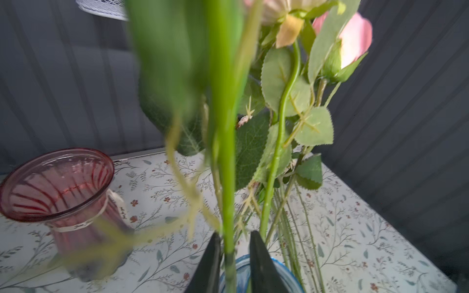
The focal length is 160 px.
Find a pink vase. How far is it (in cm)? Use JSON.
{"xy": [56, 192], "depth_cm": 21.9}
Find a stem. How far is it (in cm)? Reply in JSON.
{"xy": [272, 165], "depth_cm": 12.9}
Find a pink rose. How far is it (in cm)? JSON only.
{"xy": [355, 36], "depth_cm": 14.8}
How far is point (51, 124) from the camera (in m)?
0.387
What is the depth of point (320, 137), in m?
0.152
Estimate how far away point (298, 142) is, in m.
0.151
